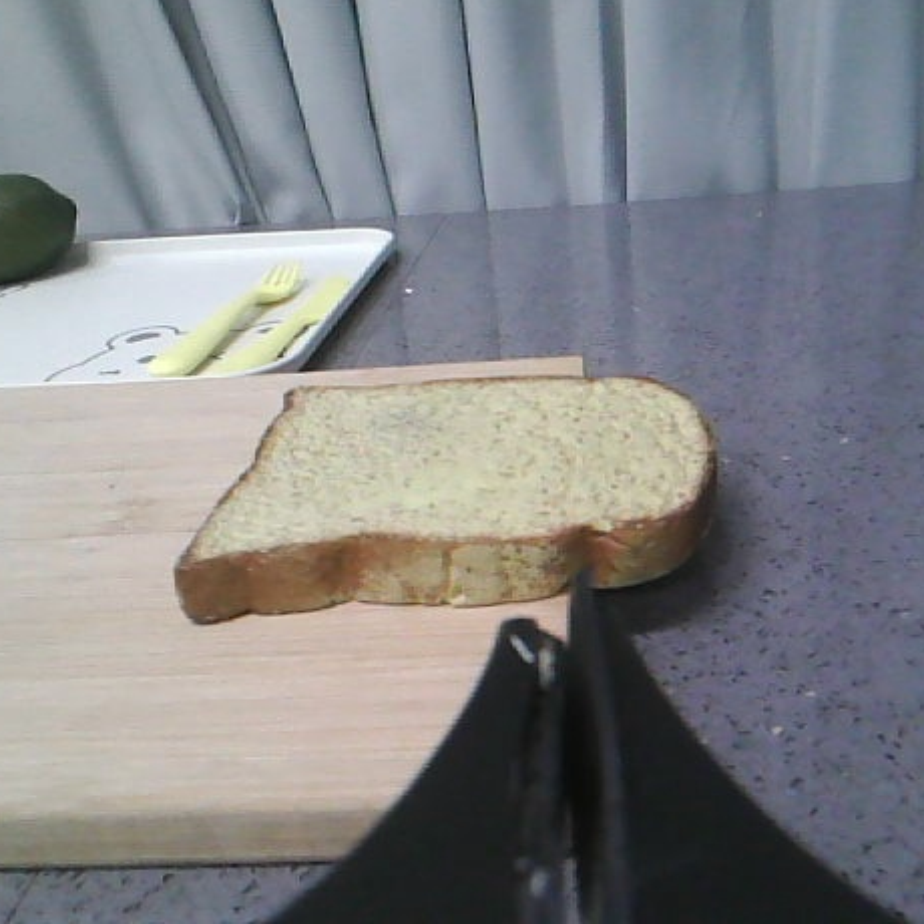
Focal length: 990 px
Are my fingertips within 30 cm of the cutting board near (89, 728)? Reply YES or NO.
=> YES
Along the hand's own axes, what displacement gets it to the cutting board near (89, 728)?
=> left by 10.6 cm, down by 7.3 cm and forward by 8.7 cm
